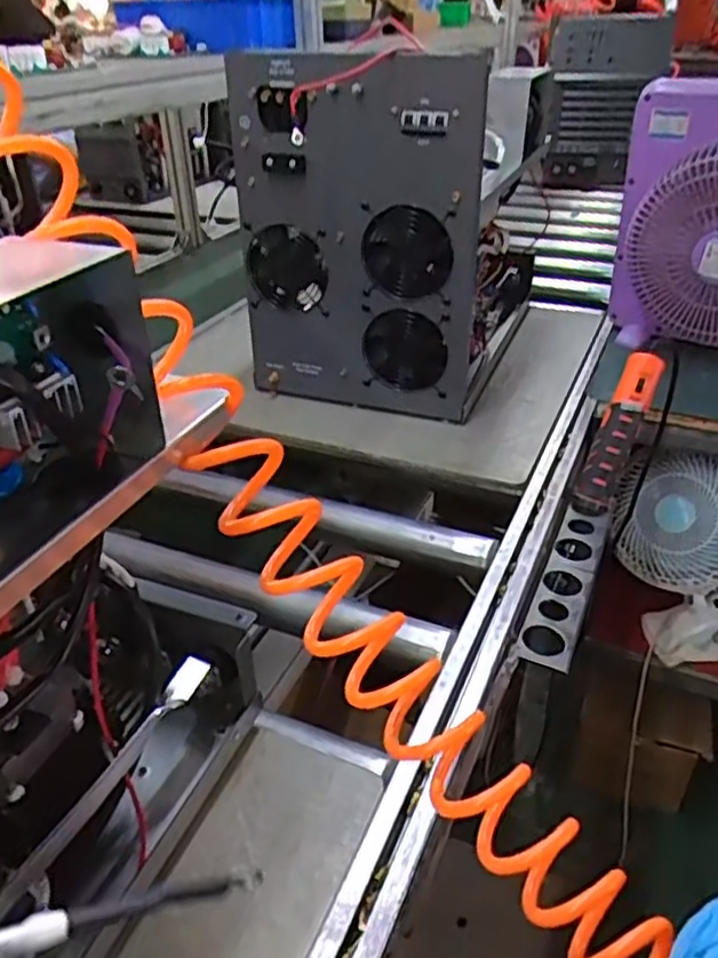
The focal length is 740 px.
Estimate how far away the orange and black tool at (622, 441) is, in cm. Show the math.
Edges: (650, 352), (584, 514)
Actual span across the view ~ 20.7 cm
Apparent span = sqrt((650 - 584)**2 + (514 - 352)**2) = 175 px
Distance from the camera = focal length * actual span / apparent span = 740 * 20.7 / 175 = 87.5 cm
